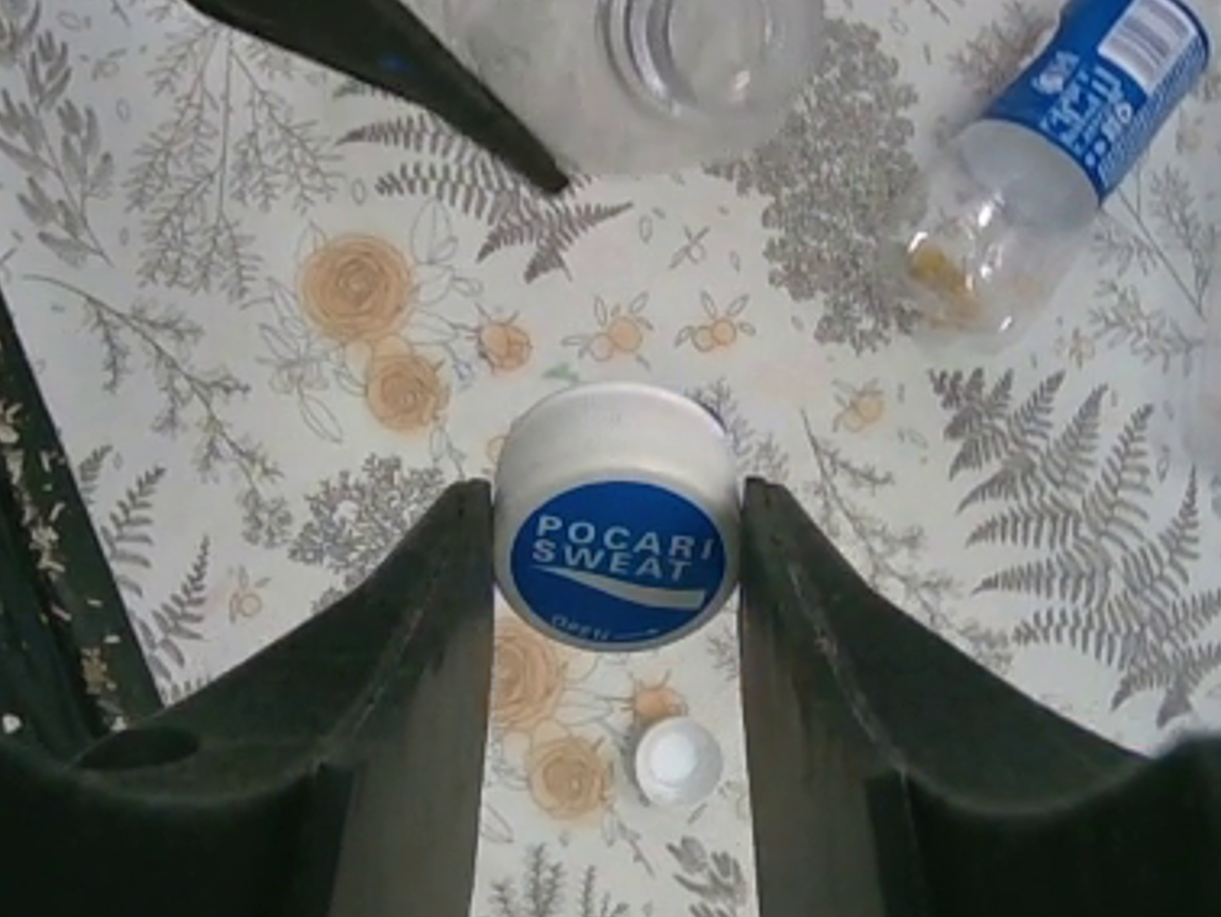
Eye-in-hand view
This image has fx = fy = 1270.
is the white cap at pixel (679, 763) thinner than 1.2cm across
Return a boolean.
False

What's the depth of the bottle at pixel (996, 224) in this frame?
44.1cm.

